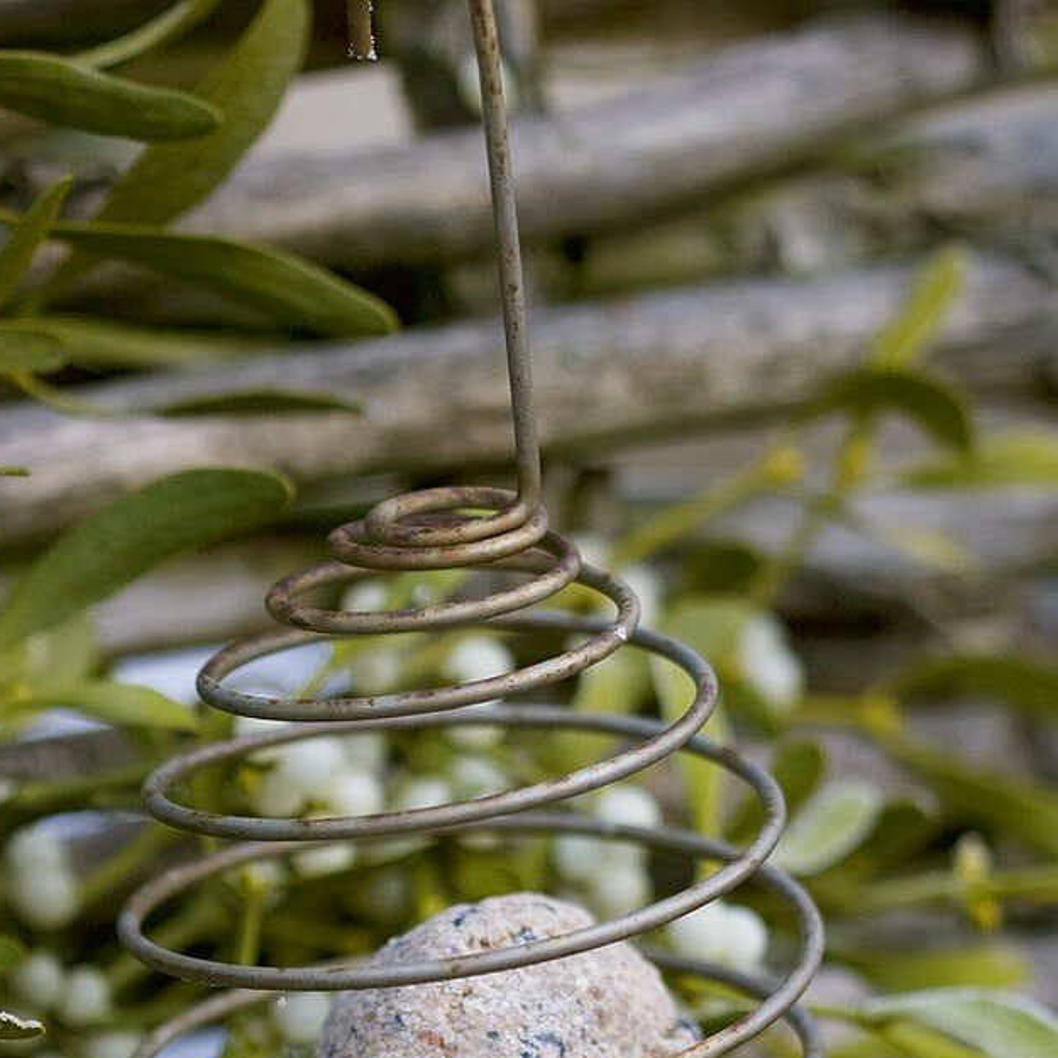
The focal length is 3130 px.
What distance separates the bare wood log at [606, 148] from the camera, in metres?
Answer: 0.675 m
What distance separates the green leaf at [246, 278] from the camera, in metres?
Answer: 0.548 m
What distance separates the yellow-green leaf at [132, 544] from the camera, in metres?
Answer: 0.542 m
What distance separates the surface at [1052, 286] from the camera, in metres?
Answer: 0.736 m
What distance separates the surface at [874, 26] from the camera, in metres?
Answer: 0.716 m
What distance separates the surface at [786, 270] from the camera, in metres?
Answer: 0.722 m
